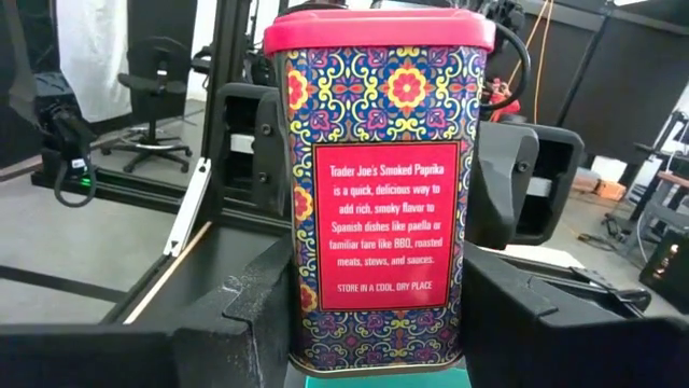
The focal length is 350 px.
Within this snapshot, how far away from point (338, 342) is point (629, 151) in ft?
19.344

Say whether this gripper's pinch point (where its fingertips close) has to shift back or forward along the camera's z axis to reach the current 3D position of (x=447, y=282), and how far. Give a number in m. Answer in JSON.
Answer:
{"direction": "back", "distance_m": 0.027}

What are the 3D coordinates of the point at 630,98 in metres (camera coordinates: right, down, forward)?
(3.664, -1.186, 4.412)

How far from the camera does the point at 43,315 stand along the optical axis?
1259 mm

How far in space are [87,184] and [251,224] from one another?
268 mm

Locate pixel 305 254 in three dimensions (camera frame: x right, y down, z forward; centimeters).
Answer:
(-0.9, 1.4, 8.0)

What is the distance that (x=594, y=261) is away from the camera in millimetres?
2883

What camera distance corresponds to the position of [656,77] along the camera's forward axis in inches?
168.86

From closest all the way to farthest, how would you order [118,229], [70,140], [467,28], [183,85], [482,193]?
[467,28]
[482,193]
[70,140]
[118,229]
[183,85]

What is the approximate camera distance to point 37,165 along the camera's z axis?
2.257 meters

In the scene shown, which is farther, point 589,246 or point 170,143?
point 589,246

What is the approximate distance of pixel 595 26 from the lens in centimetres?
424.7

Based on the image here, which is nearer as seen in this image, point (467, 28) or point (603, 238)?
point (467, 28)

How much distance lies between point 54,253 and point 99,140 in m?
1.402

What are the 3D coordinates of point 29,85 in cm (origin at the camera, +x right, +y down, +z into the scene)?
(-44.6, -15.1, 49.2)

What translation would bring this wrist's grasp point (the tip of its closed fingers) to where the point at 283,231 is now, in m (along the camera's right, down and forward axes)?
(-0.108, 0.046, 0.469)

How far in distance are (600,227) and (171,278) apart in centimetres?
436.8

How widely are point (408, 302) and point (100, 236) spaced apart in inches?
82.59

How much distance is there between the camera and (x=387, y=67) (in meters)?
0.070

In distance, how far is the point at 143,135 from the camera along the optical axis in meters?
2.815

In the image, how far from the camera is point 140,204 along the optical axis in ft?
1.835

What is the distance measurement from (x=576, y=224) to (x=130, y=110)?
436.7 centimetres

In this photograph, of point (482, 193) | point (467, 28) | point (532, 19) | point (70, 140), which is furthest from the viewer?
point (532, 19)

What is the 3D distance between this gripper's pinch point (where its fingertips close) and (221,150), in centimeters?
11.8

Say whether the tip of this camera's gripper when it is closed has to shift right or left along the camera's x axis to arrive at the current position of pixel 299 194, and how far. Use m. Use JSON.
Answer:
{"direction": "left", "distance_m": 0.020}

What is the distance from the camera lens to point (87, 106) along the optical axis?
95.99 inches
